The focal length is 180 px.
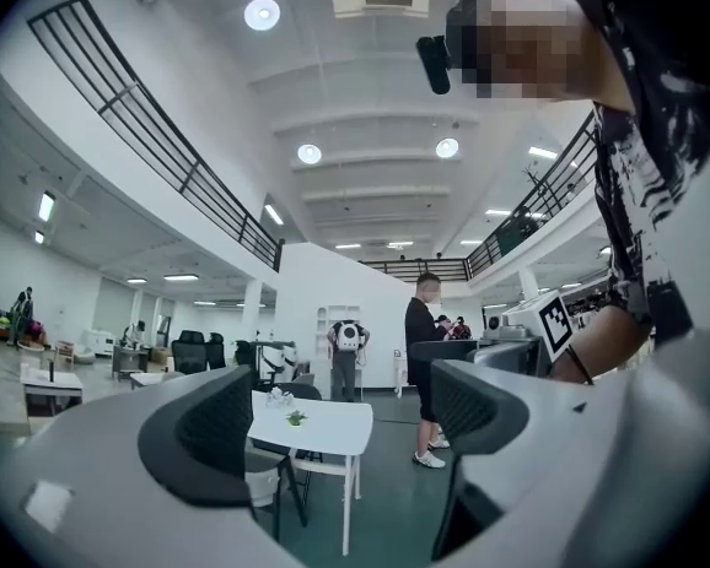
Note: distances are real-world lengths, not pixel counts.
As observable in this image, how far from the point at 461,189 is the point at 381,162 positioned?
2897 millimetres

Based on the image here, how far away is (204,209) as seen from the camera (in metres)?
2.40

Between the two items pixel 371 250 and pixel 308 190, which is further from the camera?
pixel 371 250

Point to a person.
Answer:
(426, 367)

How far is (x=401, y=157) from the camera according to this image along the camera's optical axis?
4911mm

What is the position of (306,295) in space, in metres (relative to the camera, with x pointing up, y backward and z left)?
(-0.276, -4.420, 1.180)

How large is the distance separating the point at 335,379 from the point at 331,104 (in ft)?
20.03

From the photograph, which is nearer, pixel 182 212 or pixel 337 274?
pixel 182 212

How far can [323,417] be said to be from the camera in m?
0.92

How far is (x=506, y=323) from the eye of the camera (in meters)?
0.21

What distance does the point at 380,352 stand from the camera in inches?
157.87

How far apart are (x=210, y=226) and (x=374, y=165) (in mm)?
5101

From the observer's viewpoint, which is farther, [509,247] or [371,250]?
[371,250]

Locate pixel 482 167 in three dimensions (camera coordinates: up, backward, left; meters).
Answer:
(3.267, -4.177, -3.674)

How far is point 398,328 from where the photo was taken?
13.783 feet

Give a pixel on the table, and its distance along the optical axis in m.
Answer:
(334, 427), 0.800 m

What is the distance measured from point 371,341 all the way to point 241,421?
420.0 centimetres

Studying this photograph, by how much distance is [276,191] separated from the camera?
4.62 m

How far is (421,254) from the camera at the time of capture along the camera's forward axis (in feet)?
30.97
